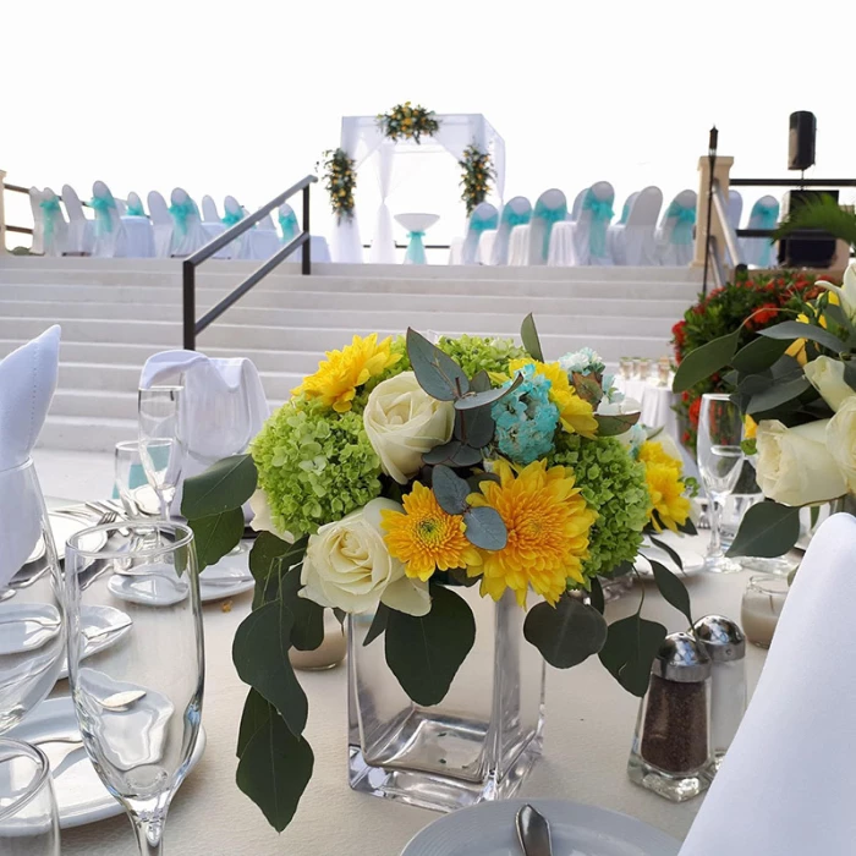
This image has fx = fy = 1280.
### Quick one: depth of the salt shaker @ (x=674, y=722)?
~86.9 centimeters

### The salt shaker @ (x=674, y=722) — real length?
~11.3 centimeters

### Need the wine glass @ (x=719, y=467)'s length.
~18.1 centimeters

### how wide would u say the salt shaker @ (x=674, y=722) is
~4.8 centimeters

